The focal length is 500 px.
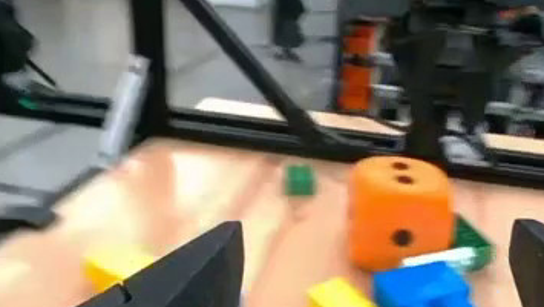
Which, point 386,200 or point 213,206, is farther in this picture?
point 213,206

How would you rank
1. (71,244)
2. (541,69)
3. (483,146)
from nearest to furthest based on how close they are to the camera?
(71,244) → (483,146) → (541,69)

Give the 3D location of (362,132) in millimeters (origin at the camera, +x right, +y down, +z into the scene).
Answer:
(125, -28, 669)

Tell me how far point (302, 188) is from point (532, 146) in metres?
0.374

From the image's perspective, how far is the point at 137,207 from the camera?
1.695 ft

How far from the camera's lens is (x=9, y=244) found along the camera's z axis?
17.81 inches

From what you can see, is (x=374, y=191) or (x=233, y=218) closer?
(x=374, y=191)

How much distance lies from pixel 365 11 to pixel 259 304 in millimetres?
229

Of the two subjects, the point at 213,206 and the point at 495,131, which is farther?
the point at 495,131

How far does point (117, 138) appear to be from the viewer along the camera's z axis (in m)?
0.614

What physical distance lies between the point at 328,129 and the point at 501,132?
165.1 cm

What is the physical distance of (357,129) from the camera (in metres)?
0.687

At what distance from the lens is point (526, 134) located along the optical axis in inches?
77.66

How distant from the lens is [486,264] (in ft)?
1.393

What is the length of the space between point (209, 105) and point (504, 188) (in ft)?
1.468

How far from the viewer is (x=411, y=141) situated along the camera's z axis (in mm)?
595

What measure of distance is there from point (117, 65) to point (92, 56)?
12.38 inches

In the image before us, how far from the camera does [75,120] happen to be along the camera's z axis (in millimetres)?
727

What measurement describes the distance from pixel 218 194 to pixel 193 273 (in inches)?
18.51

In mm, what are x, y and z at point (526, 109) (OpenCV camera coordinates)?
(1060, -182, 1958)

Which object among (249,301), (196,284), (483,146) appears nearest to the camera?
(196,284)

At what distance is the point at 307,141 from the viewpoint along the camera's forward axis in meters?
0.632

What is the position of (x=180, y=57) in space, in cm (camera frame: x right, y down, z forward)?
(-71.5, -76.1, 404.7)
